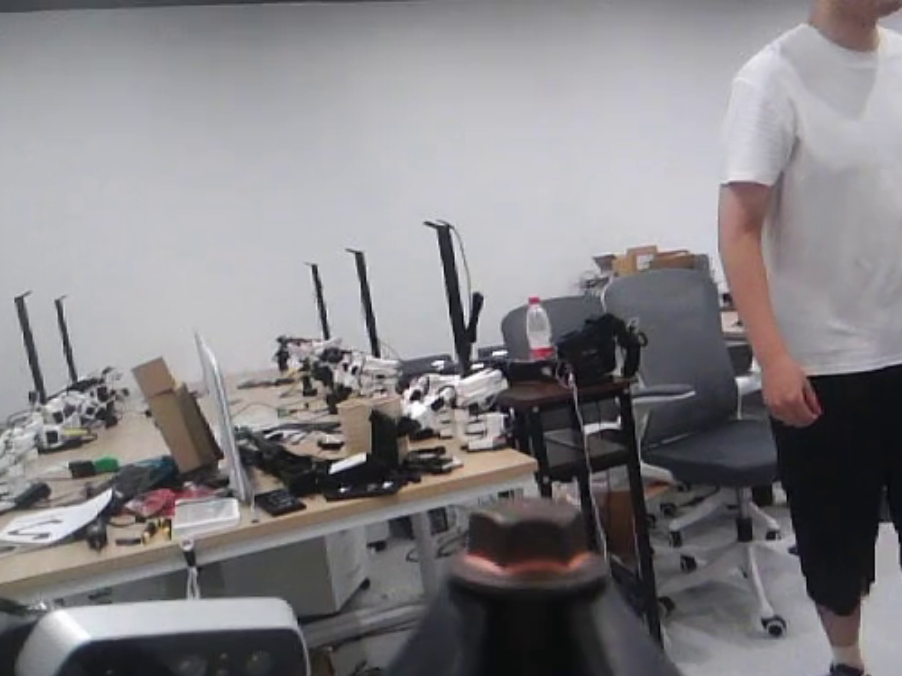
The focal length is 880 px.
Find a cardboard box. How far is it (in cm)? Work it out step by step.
Location: (175, 413)
Edges: (166, 393), (202, 466)
Apparent size = √((202 − 166)² + (466 − 393)²) = 81 px
Actual size ≈ 19.5 cm
Distance = focal length × actual size / apparent size = 880 × 19.5 / 81 = 211.9 cm
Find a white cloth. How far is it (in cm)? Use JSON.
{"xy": [830, 121], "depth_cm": 157.4}
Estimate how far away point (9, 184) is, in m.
3.98
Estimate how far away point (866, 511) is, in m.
1.77
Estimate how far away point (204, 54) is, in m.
4.18
